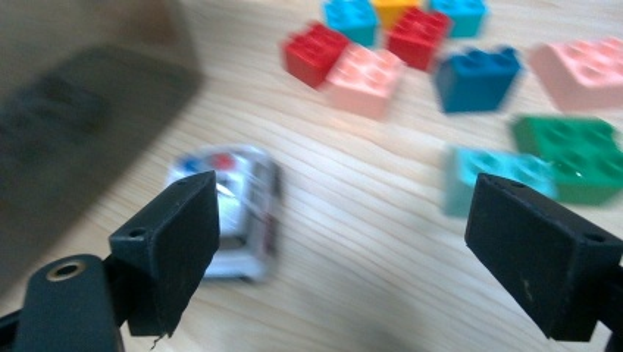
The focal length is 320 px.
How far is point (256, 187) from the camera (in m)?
0.127
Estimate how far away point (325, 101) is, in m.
0.190
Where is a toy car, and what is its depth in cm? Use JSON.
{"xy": [234, 210], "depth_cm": 11.0}
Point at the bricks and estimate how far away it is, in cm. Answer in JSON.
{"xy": [470, 78], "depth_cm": 15.6}
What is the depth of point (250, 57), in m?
0.219
